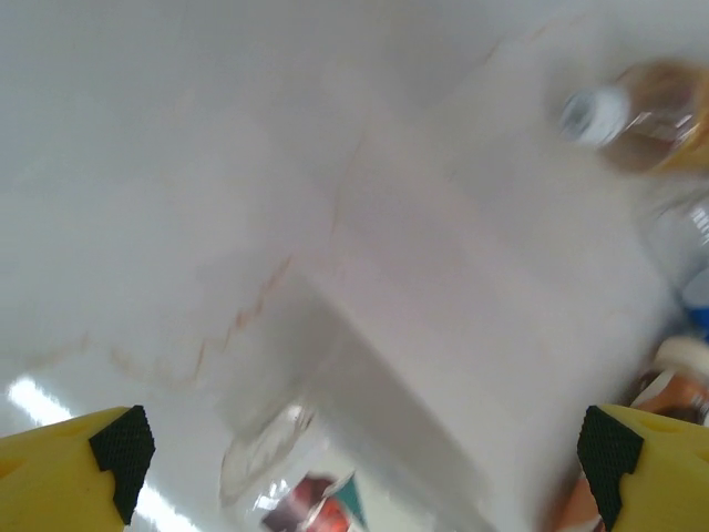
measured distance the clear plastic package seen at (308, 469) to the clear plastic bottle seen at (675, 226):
0.256 m
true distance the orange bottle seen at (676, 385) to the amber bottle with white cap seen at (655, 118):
0.157 m
